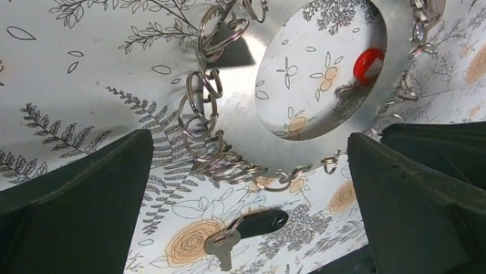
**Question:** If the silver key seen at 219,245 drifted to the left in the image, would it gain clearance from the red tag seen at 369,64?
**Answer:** yes

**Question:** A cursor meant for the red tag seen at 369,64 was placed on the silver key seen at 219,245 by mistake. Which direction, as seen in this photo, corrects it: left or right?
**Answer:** right

